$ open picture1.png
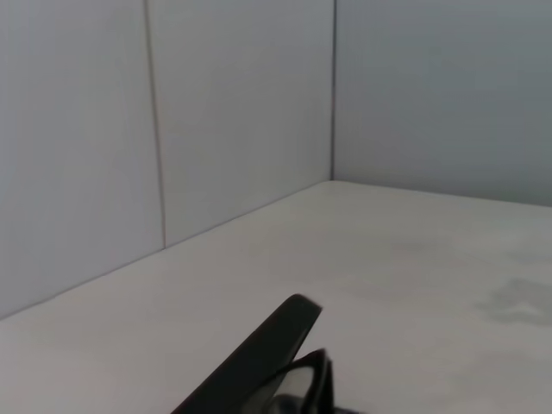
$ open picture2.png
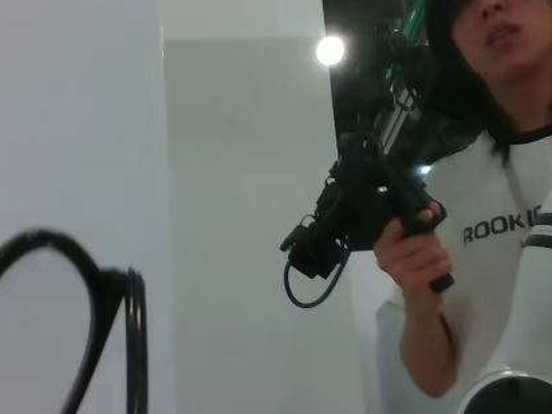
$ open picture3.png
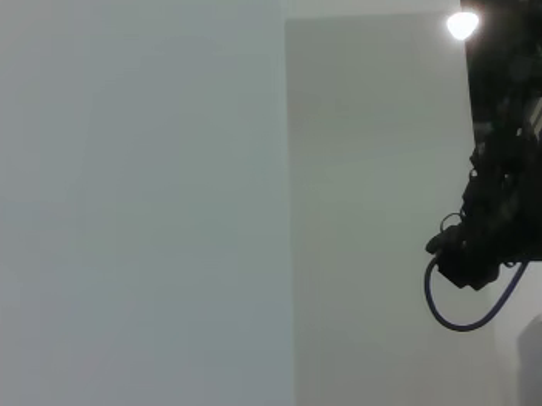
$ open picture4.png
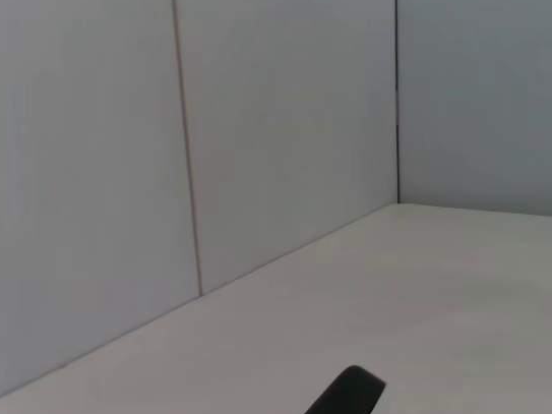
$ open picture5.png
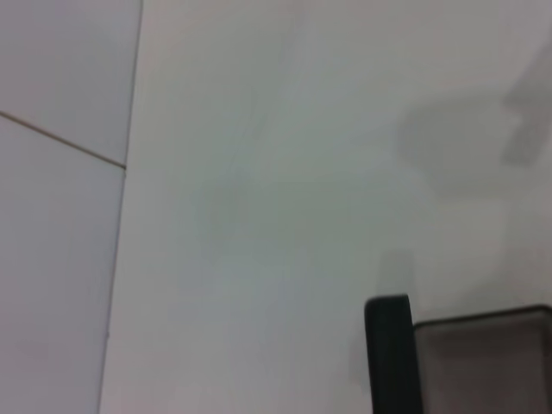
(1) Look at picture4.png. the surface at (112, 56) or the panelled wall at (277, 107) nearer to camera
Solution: The surface at (112, 56)
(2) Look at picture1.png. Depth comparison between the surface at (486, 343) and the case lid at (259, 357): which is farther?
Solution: The surface at (486, 343)
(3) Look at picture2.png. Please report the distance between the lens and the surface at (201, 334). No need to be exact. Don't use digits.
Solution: One thousand seven hundred forty-one millimetres
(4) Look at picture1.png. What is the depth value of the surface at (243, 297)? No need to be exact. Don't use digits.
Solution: Four hundred forty-one millimetres
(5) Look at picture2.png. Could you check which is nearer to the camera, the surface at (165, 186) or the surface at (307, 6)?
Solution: The surface at (165, 186)
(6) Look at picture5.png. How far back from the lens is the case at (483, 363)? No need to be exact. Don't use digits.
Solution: Two hundred thirty-five millimetres
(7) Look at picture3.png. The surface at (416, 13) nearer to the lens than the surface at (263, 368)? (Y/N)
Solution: N
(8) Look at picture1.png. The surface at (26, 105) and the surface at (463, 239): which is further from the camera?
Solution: The surface at (463, 239)
